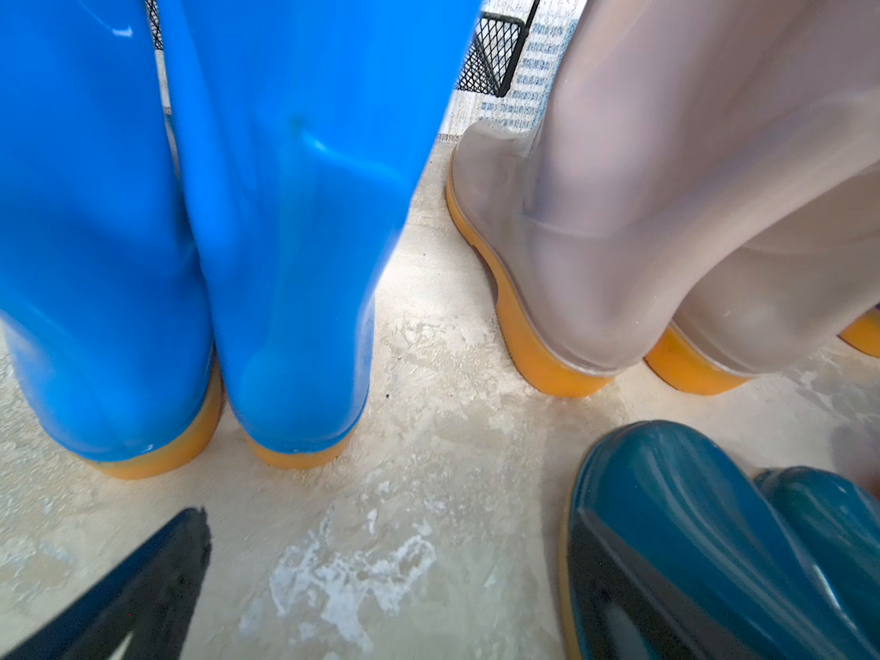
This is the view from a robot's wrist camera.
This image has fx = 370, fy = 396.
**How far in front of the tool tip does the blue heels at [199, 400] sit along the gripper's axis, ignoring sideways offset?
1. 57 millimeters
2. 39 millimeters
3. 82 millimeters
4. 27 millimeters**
1.

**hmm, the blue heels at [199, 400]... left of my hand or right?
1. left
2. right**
1.

